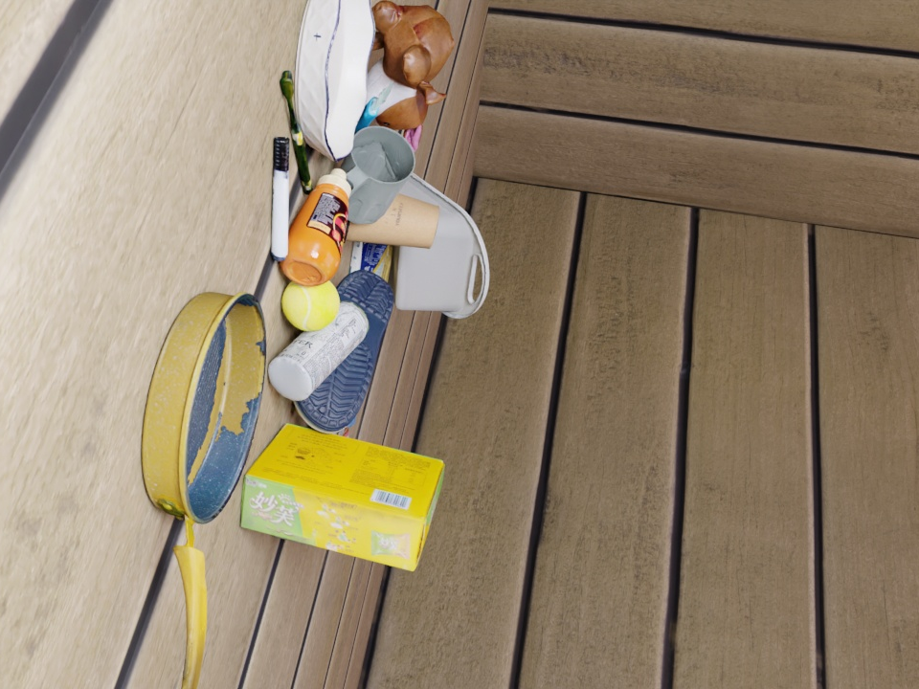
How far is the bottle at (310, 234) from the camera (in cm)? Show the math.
Edges: (336, 168), (303, 285)
Physical span: about 13.6 cm
Apparent span = sqrt((336 - 303)^2 + (285 - 168)^2) = 122 px
Focal length: about 880 px
Distance from the camera = focal length * physical span / apparent span = 880 * 13.6 / 122 = 98.1 cm
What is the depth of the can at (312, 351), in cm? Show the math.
Edges: (360, 308), (277, 392)
Physical span: about 13.9 cm
Apparent span = sqrt((360 - 277)^2 + (392 - 308)^2) = 118 px
Distance from the camera = focal length * physical span / apparent span = 880 * 13.9 / 118 = 103.7 cm
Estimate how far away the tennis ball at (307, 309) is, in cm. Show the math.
Edges: (280, 304), (340, 304)
Physical span: about 6.8 cm
Apparent span = 340 - 280 = 60 px
Distance from the camera = focal length * physical span / apparent span = 880 * 6.8 / 60 = 99.7 cm
